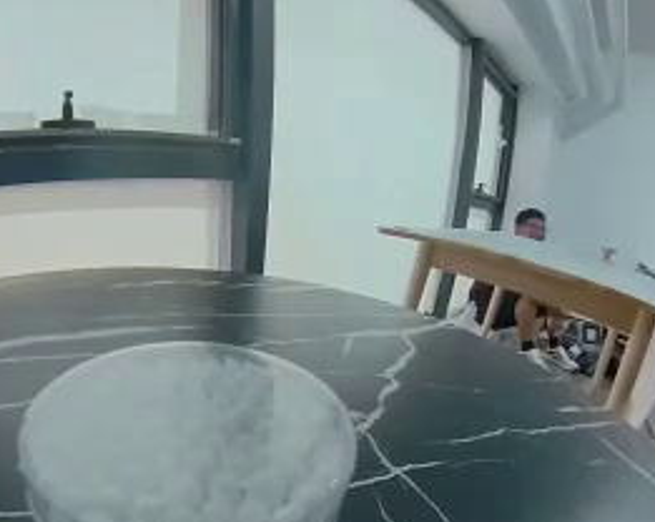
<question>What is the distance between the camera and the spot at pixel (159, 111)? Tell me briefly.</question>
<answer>The spot at pixel (159, 111) sits about 34.4 inches away.</answer>
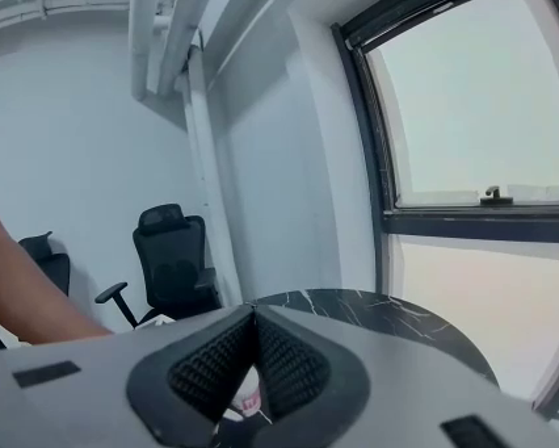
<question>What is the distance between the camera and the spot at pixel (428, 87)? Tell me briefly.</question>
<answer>The spot at pixel (428, 87) sits about 21.7 inches away.</answer>
